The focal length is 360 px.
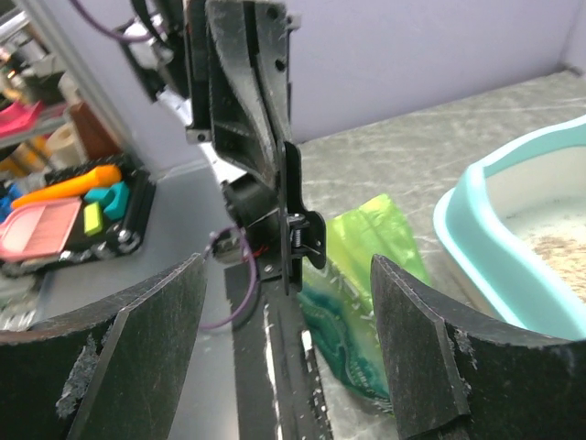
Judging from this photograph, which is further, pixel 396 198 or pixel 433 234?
pixel 396 198

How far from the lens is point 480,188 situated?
0.420m

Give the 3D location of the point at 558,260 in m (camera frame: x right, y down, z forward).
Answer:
(0.378, 0.062, 0.521)

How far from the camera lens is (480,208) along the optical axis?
41.5 cm

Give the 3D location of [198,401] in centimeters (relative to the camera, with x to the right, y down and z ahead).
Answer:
(-14.2, 25.6, 49.8)

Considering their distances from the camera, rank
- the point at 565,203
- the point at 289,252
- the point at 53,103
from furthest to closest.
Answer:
the point at 53,103
the point at 565,203
the point at 289,252

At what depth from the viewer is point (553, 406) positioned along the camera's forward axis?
4.6 cm

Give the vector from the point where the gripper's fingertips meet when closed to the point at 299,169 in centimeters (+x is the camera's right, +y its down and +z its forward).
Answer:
(0.5, -4.6, 5.5)

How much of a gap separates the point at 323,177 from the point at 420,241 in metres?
0.248

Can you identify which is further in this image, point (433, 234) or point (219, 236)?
point (219, 236)

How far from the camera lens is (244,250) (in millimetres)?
649

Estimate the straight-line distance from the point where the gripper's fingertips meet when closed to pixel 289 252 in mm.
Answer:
44

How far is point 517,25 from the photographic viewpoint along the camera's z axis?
778 mm

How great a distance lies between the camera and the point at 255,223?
1.928 feet

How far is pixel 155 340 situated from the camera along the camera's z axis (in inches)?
3.84

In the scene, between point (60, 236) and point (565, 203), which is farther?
point (60, 236)

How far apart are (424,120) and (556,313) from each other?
559 millimetres

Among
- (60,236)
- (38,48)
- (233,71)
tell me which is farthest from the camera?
(38,48)

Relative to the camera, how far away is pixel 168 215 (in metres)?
0.765

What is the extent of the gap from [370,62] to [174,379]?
79.0 cm

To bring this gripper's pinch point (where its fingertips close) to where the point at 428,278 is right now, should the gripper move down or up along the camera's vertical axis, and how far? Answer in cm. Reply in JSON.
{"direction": "down", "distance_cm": 4.4}

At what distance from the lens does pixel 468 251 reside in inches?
17.63

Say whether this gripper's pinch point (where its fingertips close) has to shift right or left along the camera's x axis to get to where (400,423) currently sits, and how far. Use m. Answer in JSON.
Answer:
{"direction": "right", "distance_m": 0.035}

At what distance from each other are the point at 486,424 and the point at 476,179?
41.4 cm

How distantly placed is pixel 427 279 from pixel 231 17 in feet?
0.981

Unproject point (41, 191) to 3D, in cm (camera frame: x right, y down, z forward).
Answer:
(-54.1, -5.7, 74.6)

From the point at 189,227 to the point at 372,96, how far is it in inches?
19.85
